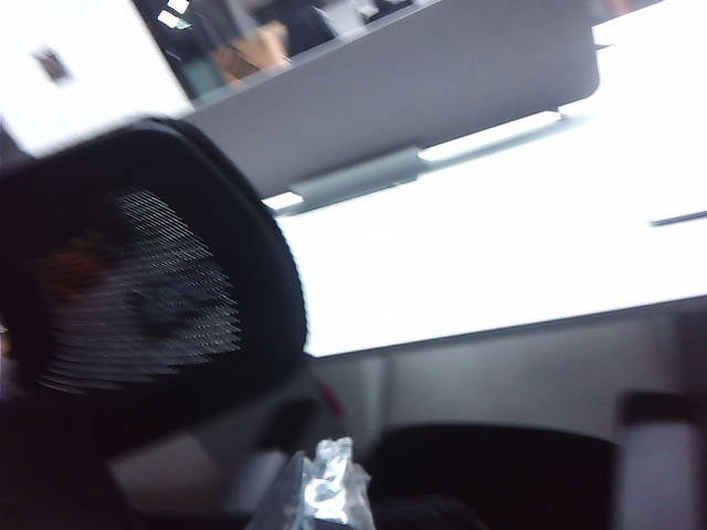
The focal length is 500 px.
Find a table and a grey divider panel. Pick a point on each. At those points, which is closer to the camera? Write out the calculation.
Table: at (497, 242), depth ≈ 86.5 cm
Grey divider panel: at (421, 99), depth ≈ 123.4 cm
Depths: 86.5 < 123.4
Closer: table
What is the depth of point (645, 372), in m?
1.44
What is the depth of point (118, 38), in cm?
268.0
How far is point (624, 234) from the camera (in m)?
0.75
